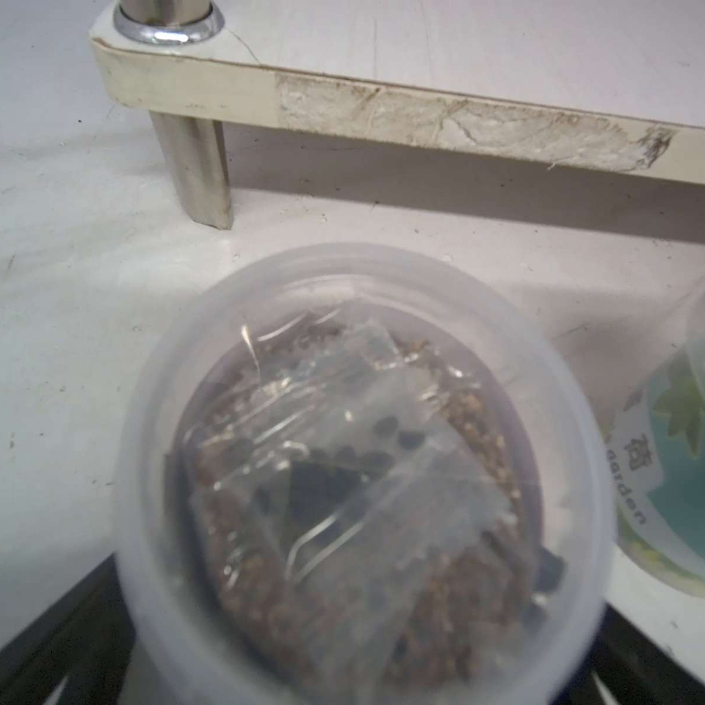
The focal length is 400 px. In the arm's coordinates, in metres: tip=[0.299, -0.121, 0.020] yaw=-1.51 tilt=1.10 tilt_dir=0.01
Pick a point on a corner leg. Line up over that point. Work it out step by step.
Corner leg: pixel (190, 138)
Spot straight below the gripper: (336, 571)
Offset right in the picture ≈ -0.052 m
Offset up in the picture ≈ 0.116 m
Picture right, in the arm's axes = (cos(yaw), sin(yaw)) = (cos(-1.51), sin(-1.51)) = (0.061, -0.998)
Picture up, in the arm's axes = (-sin(yaw), cos(yaw)) = (0.998, 0.061)
Move = offset right · picture right + offset up · picture up = -0.052 · (0.061, -0.998) + 0.116 · (0.998, 0.061) = (0.113, 0.059) m
New position = tip + move = (0.299, -0.121) + (0.113, 0.059) = (0.412, -0.062) m
Length of the move = √(0.113² + 0.059²) = 0.127 m
Lined up before the move (within 0.02 m)? 0.127 ≥ 0.02, so no
